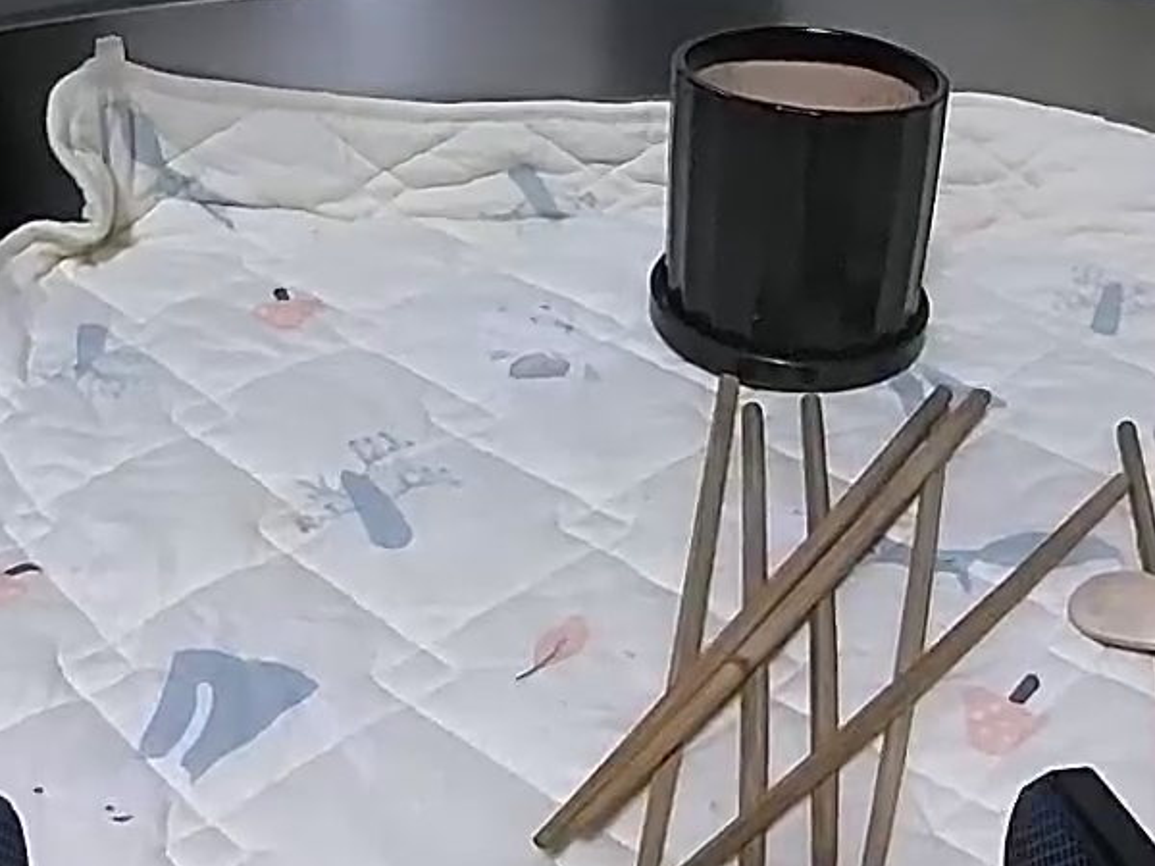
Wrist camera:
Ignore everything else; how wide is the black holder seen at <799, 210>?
0.098 metres.
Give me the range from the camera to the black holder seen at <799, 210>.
0.398 metres.
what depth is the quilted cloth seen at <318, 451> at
0.412 metres.
